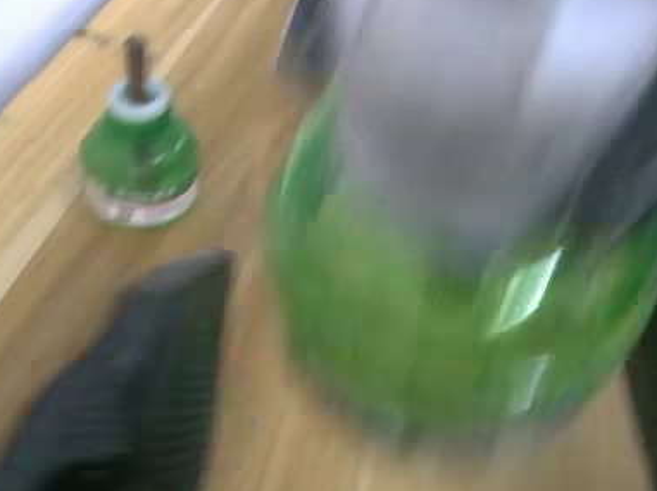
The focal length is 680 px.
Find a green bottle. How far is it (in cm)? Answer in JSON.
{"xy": [142, 161], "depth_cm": 26.9}
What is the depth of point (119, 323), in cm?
7.6
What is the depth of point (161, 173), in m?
0.273
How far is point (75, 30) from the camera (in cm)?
36.1
